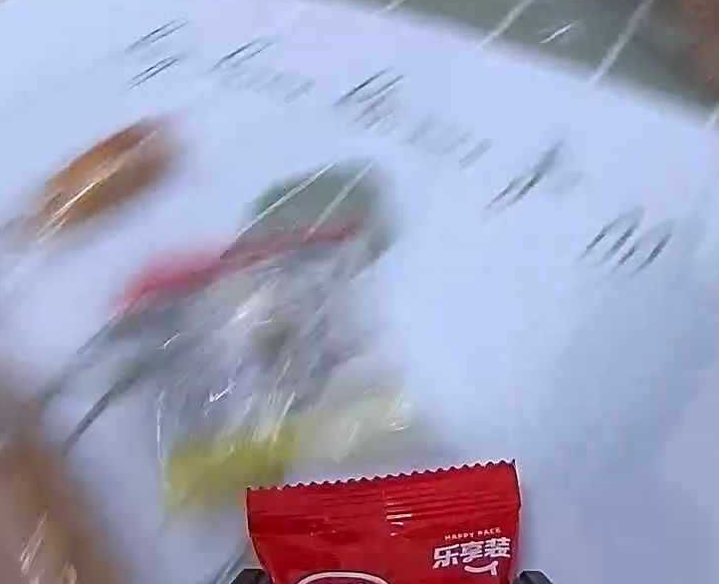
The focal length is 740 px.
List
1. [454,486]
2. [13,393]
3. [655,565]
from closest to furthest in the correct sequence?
[454,486]
[655,565]
[13,393]

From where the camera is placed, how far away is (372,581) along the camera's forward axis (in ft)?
0.405

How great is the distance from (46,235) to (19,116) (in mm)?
82

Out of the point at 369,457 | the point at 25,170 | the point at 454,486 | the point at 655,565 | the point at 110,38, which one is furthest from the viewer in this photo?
the point at 110,38

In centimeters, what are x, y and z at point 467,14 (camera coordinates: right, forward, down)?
(4.5, 30.3, -12.1)

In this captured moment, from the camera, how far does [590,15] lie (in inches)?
11.80

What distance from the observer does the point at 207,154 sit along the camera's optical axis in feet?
0.852

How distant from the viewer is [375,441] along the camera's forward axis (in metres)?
0.188

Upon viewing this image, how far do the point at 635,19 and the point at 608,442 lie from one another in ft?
0.676

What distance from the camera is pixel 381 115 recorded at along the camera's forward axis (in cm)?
26.4

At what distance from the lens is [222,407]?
0.649ft

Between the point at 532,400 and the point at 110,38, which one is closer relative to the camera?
the point at 532,400

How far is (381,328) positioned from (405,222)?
40 millimetres

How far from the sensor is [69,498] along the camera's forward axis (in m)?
0.185

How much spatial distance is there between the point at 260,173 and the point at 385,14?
106mm

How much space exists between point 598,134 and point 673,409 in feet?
0.360

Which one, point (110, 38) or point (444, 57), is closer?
point (444, 57)

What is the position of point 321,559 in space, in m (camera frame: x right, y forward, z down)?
(-0.007, 0.126, 0.047)

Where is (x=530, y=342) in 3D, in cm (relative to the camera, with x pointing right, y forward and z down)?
(4.7, 20.2, 1.3)

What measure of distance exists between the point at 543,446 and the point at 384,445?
0.041 metres

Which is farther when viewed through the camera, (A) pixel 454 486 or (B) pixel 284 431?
(B) pixel 284 431

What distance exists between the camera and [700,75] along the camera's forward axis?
0.271 metres

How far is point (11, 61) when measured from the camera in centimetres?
31.3
